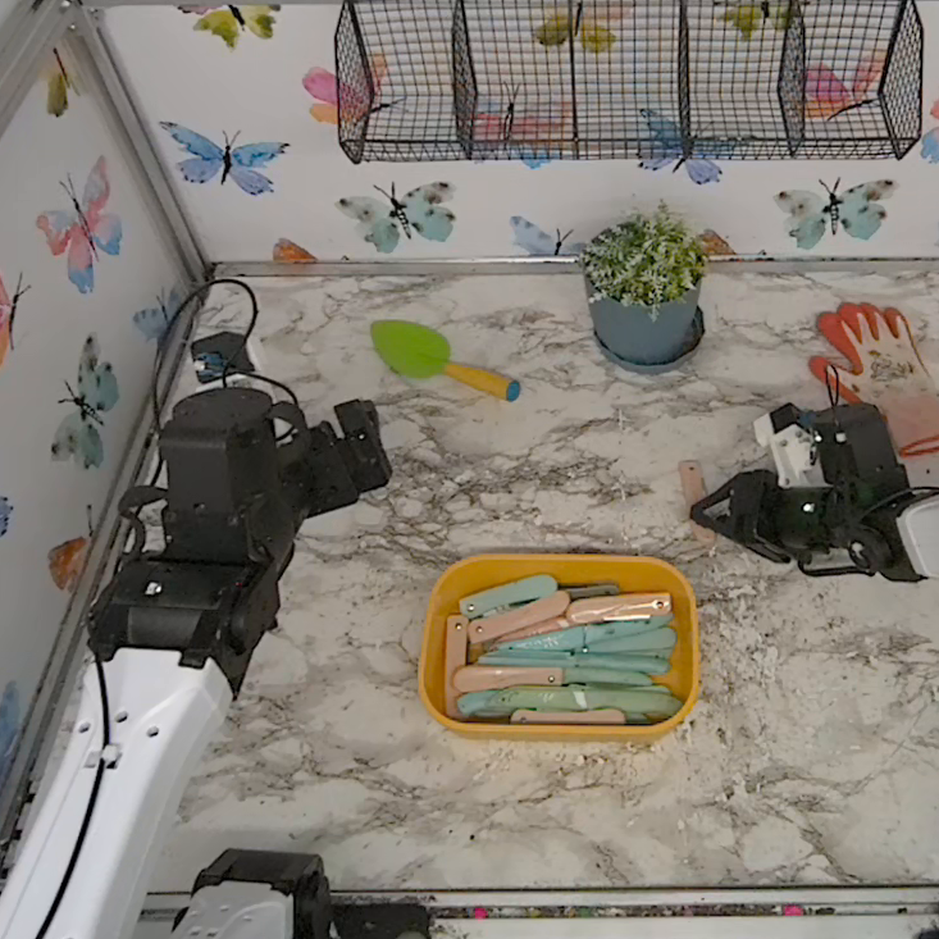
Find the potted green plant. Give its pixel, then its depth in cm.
(645, 270), 101.0 cm
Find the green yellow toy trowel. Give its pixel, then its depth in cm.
(416, 349), 116.1 cm
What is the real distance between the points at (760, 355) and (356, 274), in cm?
52.5
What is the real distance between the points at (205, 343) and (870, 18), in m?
0.69
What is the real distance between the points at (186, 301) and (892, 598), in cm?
93.7
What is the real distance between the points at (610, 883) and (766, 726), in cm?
18.8
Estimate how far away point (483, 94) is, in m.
1.03
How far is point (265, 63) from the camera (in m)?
1.03
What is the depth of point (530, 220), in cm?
124.0
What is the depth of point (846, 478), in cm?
83.0
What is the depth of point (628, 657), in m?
0.90
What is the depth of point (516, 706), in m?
0.85
